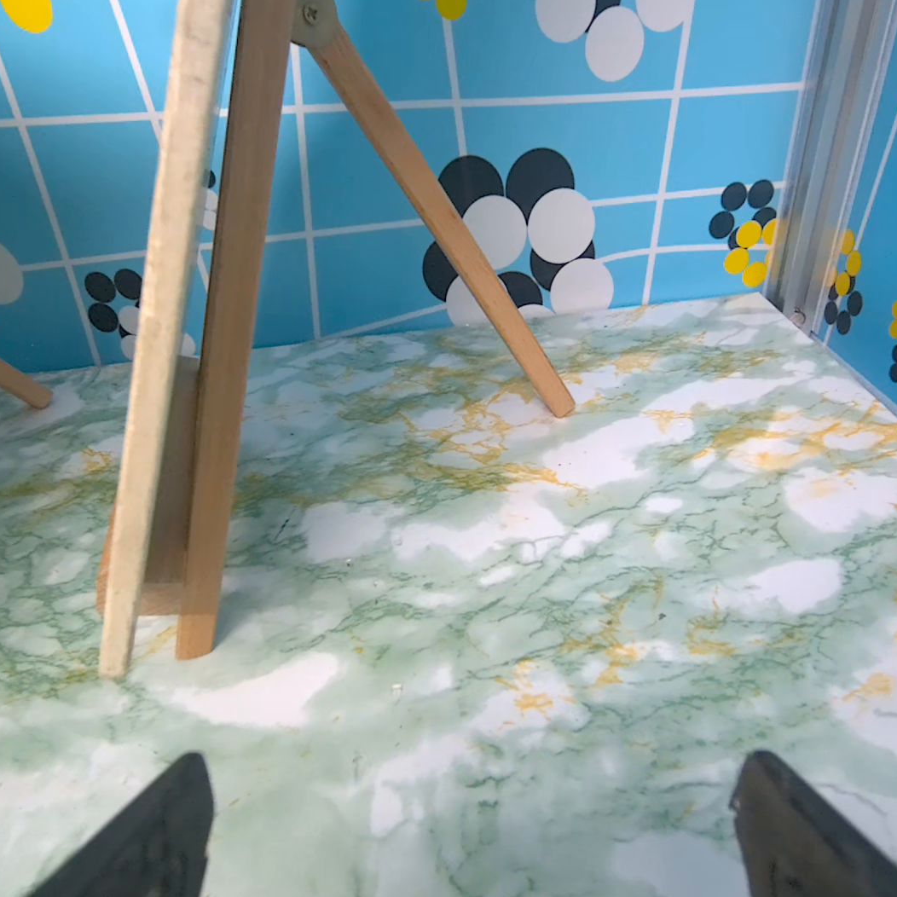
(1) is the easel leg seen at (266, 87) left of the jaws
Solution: yes
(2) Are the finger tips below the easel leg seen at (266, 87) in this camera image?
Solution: yes
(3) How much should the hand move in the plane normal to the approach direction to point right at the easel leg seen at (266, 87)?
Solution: 61mm left, then 105mm up
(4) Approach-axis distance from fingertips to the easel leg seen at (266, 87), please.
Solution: 141mm
